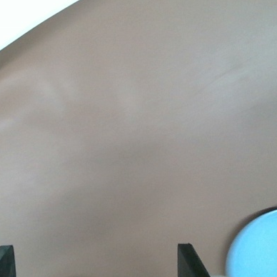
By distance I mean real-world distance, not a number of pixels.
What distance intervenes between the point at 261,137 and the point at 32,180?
0.396 meters

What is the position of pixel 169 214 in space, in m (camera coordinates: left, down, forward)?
(-0.052, 0.129, 0.470)

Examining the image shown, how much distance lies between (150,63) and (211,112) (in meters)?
0.127

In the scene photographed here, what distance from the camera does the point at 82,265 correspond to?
48.9 centimetres

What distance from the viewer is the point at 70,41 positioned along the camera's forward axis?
1.539ft

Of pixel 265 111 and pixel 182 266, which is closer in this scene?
pixel 182 266

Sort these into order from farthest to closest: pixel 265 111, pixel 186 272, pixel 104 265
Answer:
pixel 104 265 → pixel 265 111 → pixel 186 272

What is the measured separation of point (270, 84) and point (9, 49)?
1.450 ft

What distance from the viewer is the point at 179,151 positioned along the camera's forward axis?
464mm

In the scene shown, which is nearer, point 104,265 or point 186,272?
point 186,272

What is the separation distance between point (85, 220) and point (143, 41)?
0.323 meters

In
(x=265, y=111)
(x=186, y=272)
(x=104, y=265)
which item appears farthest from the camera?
(x=104, y=265)

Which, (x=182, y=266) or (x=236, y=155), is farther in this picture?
(x=236, y=155)

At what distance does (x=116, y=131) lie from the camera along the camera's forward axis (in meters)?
0.471

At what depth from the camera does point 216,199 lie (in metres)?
0.462

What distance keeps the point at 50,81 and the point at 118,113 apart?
0.134 metres

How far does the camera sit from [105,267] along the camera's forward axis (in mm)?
485

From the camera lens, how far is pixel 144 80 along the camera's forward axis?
46.2 cm

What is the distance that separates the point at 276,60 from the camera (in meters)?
0.444

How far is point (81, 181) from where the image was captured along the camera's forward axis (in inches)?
18.93

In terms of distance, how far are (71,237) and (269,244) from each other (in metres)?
0.332

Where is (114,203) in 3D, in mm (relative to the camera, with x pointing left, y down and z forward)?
(42, 114, 478)

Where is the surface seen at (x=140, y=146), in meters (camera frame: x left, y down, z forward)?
(-0.002, 0.013, 0.469)
